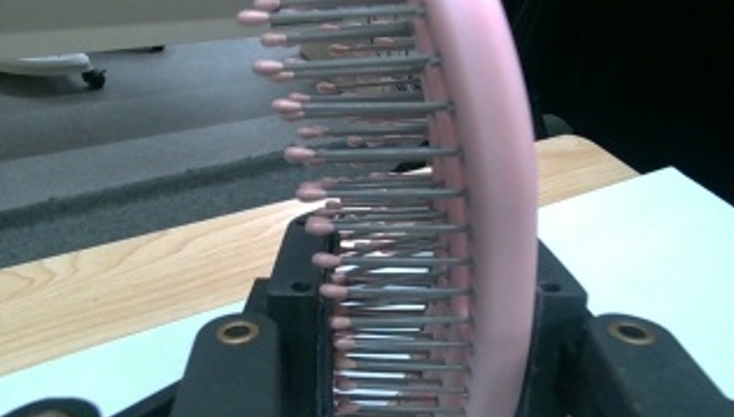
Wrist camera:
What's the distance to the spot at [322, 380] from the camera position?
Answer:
3.4 inches.
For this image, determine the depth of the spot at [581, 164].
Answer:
19.4 inches.
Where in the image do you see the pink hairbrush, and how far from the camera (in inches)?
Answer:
[460, 213], 2.9 inches
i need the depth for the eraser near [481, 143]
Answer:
I don't see the eraser anywhere in the frame.
